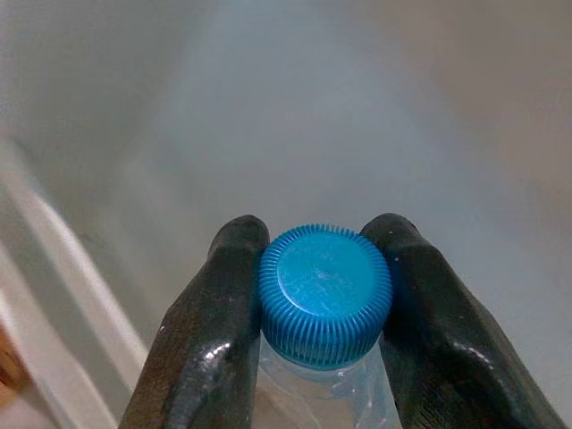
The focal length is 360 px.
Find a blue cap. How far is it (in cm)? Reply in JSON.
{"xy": [323, 307], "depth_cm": 6.9}
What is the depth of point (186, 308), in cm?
6.4
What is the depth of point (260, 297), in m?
0.071
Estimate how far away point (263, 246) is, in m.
0.083
